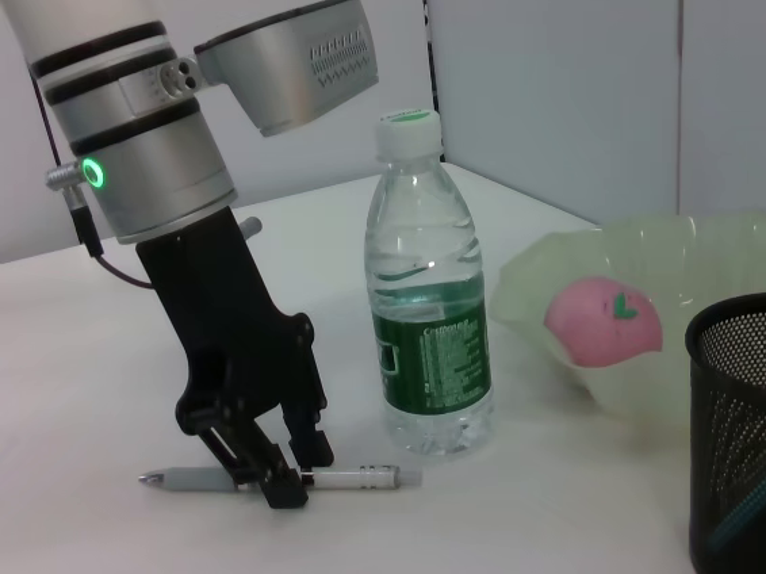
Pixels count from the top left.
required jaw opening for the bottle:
57 mm
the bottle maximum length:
180 mm
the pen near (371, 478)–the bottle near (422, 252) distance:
119 mm
